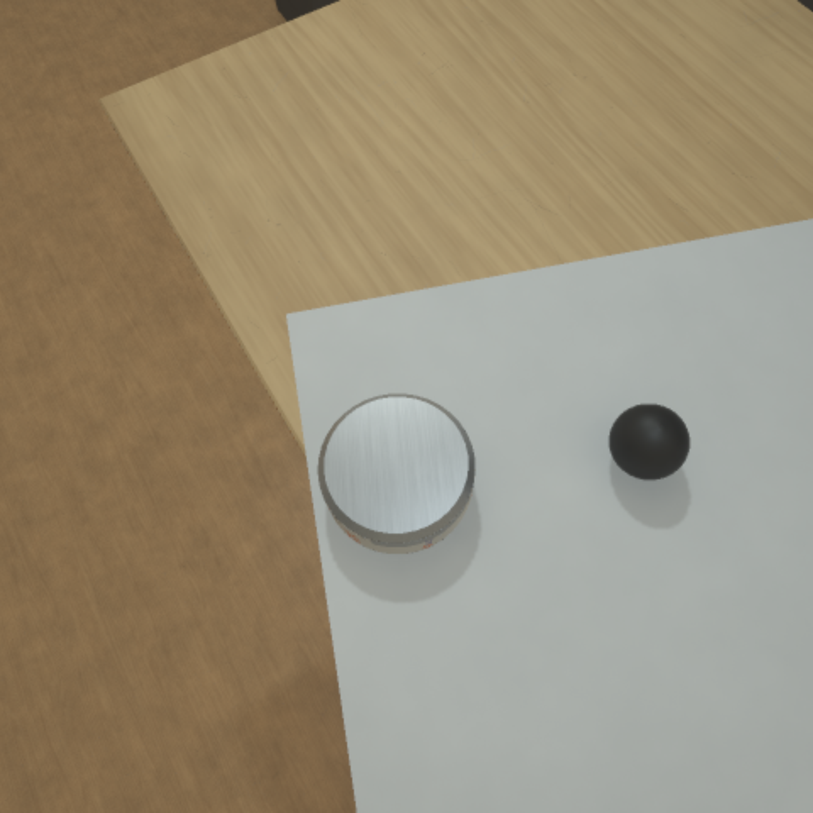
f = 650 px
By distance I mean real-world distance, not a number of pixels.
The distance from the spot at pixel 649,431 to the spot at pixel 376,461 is 14.5 centimetres.
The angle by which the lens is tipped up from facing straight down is 25°.
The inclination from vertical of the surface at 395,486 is 90°.
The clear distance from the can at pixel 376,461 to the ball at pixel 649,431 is 7.7 centimetres.
